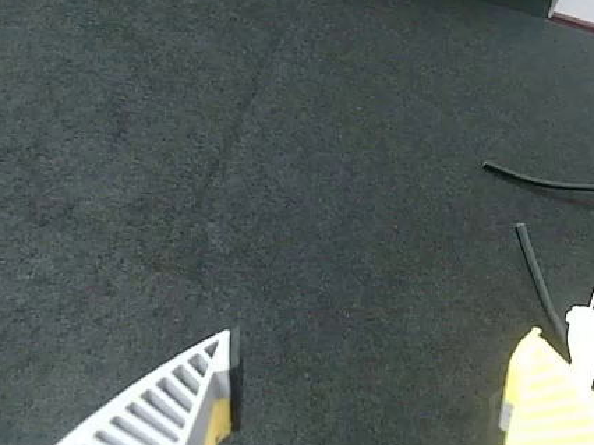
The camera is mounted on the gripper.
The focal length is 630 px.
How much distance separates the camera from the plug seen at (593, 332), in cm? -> It's 29.1 centimeters away.
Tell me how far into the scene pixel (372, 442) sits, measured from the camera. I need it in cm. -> Somewhere near 24.1 centimeters.
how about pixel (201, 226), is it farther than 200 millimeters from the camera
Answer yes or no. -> Yes
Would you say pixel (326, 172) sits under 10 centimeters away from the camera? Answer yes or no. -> No
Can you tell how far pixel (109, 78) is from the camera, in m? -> Depth: 0.325 meters.
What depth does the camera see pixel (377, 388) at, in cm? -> Around 25.4 centimeters.
